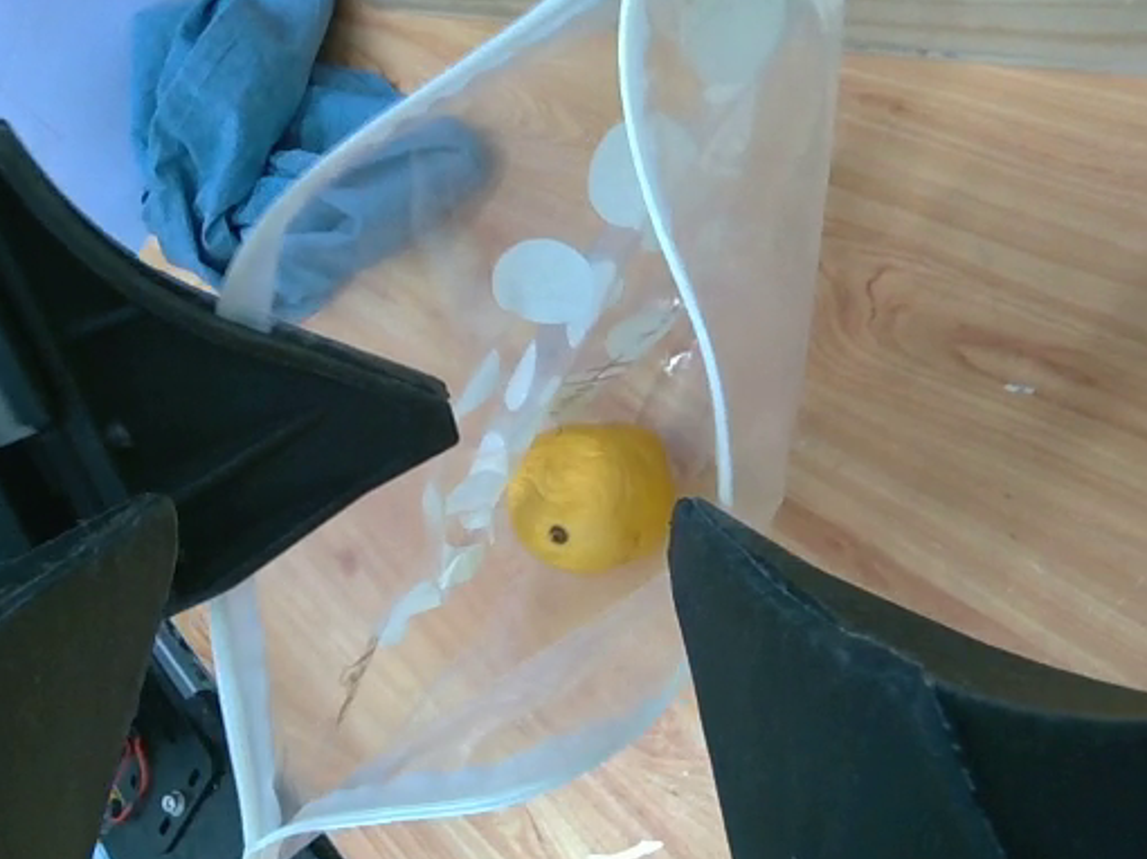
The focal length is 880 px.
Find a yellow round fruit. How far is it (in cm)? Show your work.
Location: (590, 495)
Edges: (591, 423), (591, 574)
Span in the image = 574 - 423 = 151 px
Real span ≈ 6.4 cm
Distance = focal length · real span / span in the image = 880 · 6.4 / 151 = 37.3 cm
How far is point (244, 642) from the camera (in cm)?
19.8
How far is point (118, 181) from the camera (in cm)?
71.3
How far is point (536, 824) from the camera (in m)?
0.389
